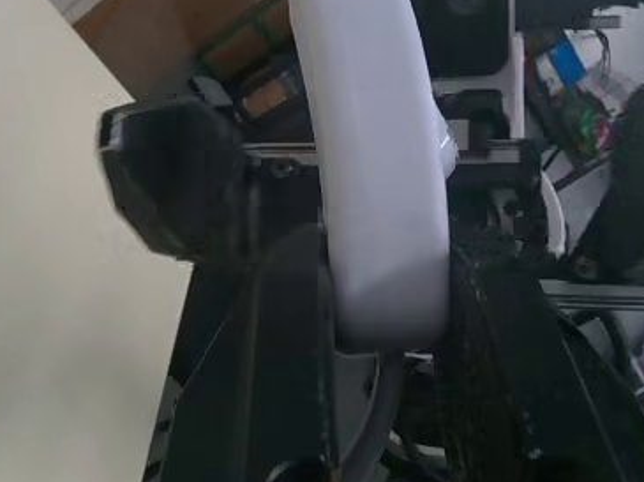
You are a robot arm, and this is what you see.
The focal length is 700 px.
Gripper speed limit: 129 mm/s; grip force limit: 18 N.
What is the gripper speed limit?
The gripper speed limit is 129 mm/s.

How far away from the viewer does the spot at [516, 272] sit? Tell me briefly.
Around 8.1 centimetres.

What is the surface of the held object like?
Smooth and plain

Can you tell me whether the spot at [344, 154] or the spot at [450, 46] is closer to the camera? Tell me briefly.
The spot at [344, 154] is the nearer one.

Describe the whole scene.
A long, rounded white object is held between dark gripper fingers in the middle of the view. Behind it are black mechanical parts, metal rods and some cables, with a plain pale surface on the left. Small colorful items are cluttered at the upper right.

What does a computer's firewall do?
A firewall monitors network traffic and blocks connections that break its security rules.

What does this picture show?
A black gripper holds a long white object above a cluttered area of dark equipment and metal rods.

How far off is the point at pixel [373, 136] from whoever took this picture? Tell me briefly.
The point at pixel [373, 136] sits about 8.3 centimetres away.

